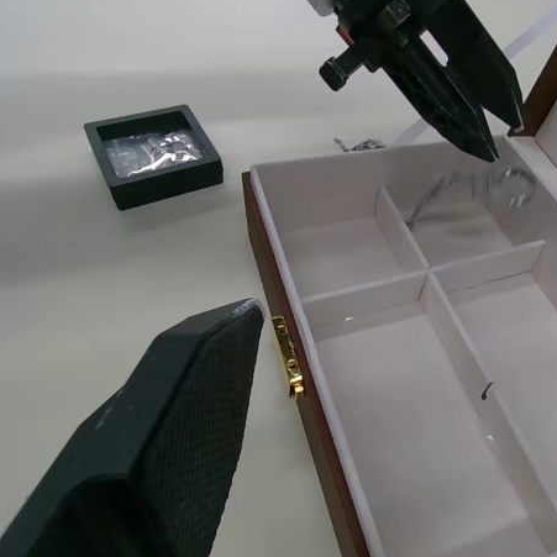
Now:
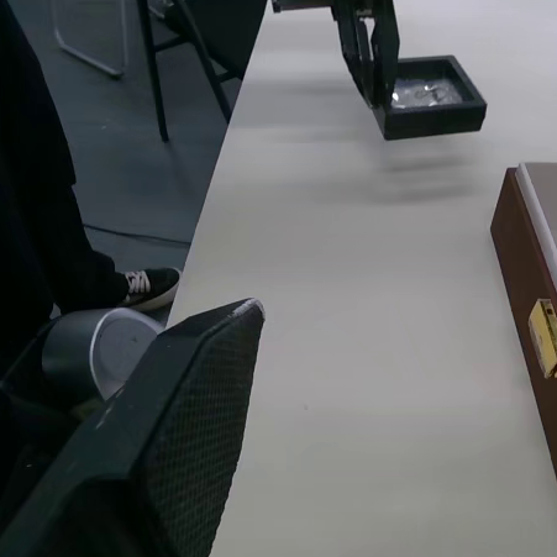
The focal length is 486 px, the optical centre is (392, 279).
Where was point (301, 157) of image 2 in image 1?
[14, 183]
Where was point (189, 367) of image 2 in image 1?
on the gripper
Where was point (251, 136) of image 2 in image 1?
out of view
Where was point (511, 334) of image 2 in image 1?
[273, 348]
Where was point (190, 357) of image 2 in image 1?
on the gripper
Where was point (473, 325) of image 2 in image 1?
hidden
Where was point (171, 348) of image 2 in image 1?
on the gripper
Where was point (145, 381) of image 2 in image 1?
on the gripper
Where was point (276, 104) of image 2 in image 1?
out of view
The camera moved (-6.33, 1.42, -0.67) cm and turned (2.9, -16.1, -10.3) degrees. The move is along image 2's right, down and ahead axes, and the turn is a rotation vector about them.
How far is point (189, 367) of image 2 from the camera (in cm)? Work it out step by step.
In image 1: it moves with the camera, so can't triangulate
Estimated depth: about 6.8 cm
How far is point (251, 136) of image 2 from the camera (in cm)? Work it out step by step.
In image 1: out of view, so can't triangulate
Estimated depth: about 37.5 cm
